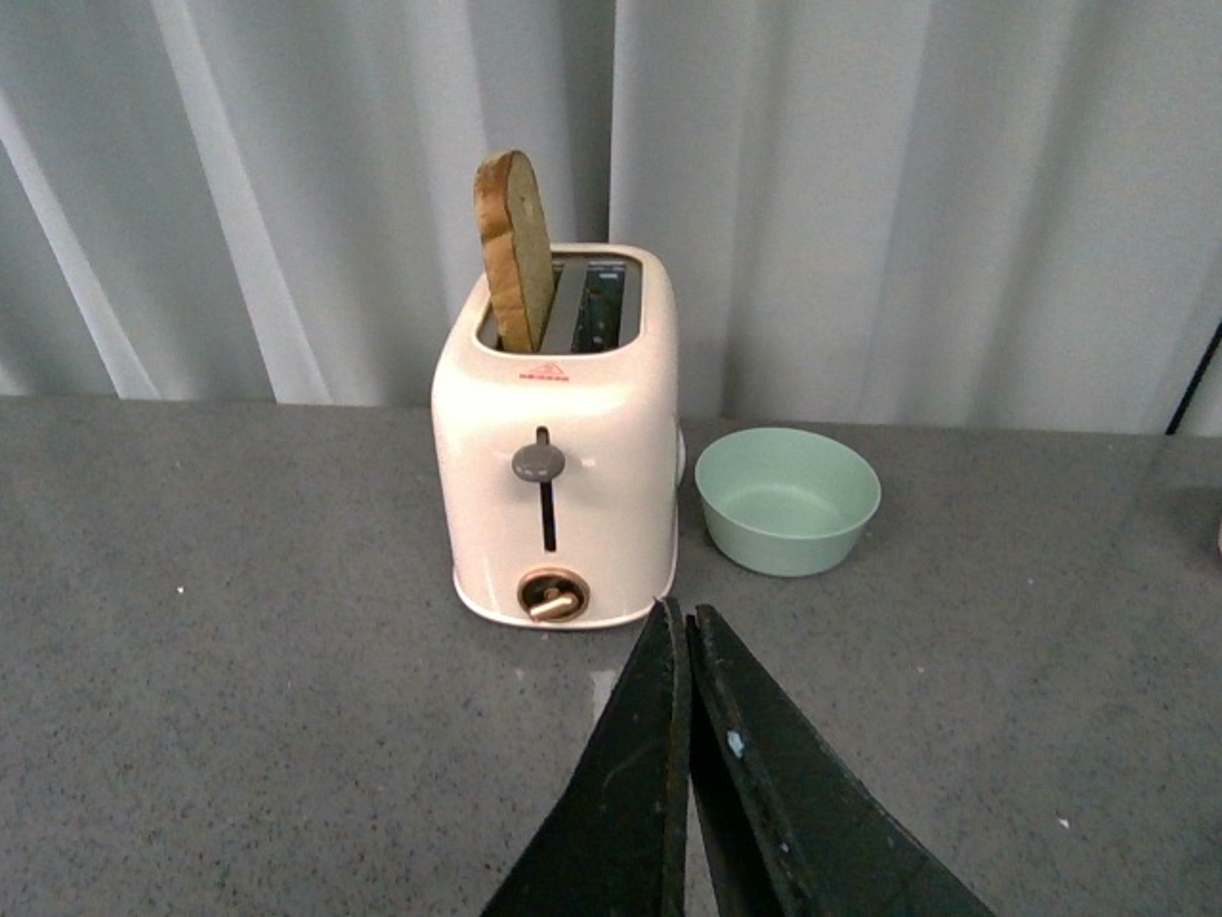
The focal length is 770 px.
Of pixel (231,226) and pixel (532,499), pixel (231,226) is higher.
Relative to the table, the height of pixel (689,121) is 246 millimeters.
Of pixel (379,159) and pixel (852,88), pixel (852,88) is higher.
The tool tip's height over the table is 257 millimeters.
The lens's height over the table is 331 millimeters.
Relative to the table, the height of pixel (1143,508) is 0 millimeters.
